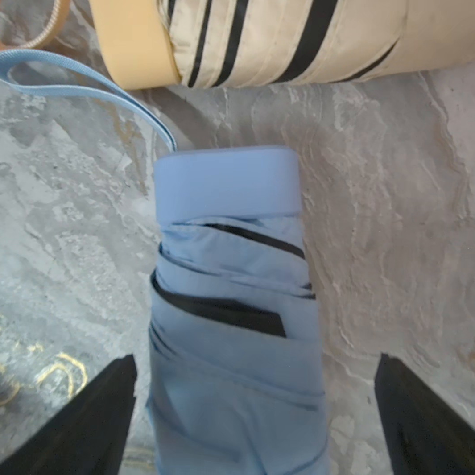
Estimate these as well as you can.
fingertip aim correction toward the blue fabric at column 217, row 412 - left 1.3 centimetres and down 0.6 centimetres
